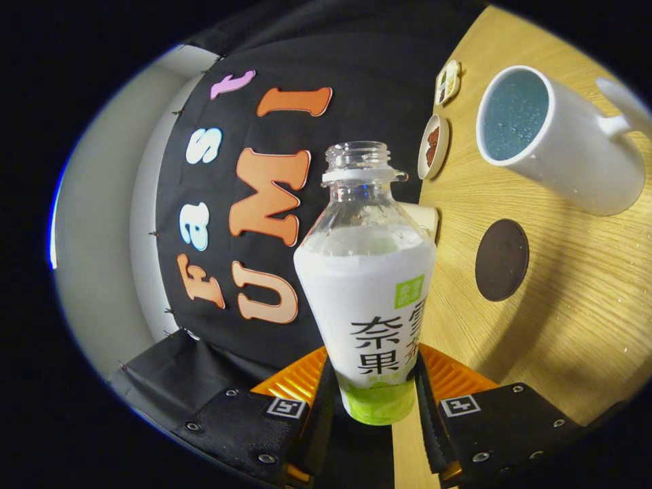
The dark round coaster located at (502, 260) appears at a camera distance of 19.1 centimeters.
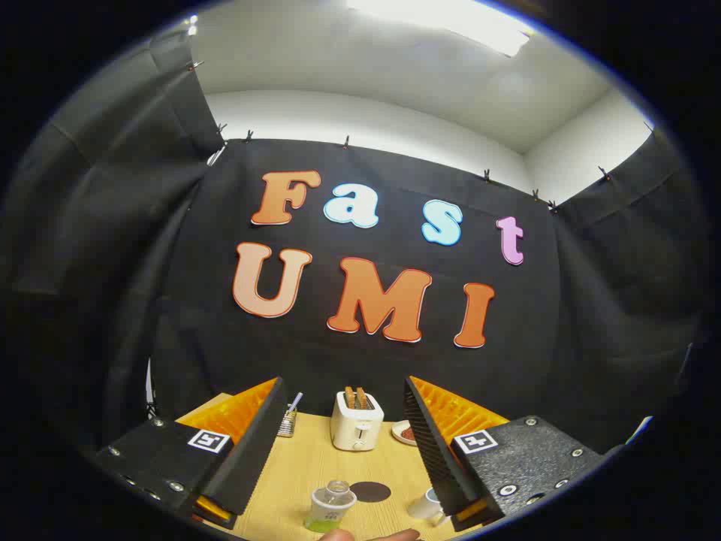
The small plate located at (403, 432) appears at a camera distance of 58.2 centimeters.
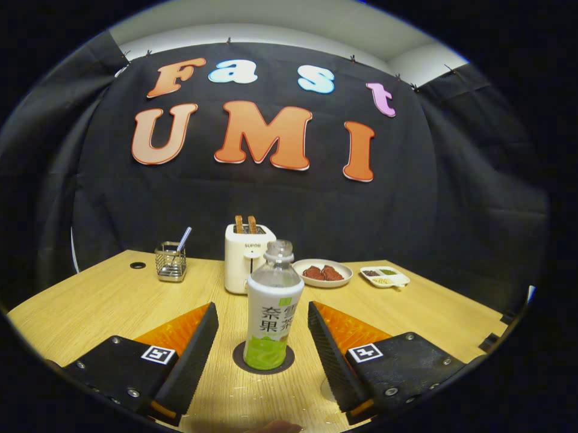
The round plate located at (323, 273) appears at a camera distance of 50.7 centimeters.
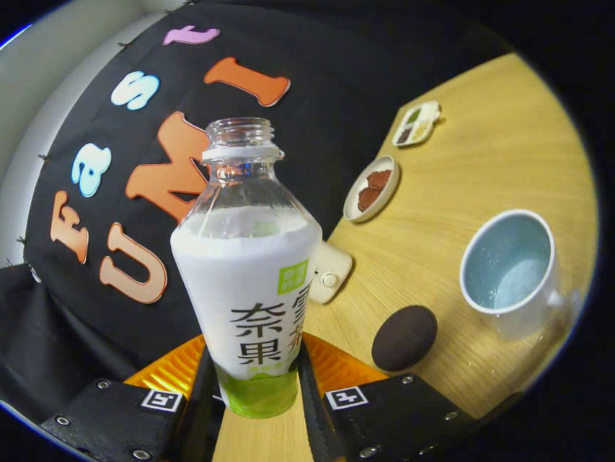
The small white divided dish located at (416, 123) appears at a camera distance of 50.0 centimeters.
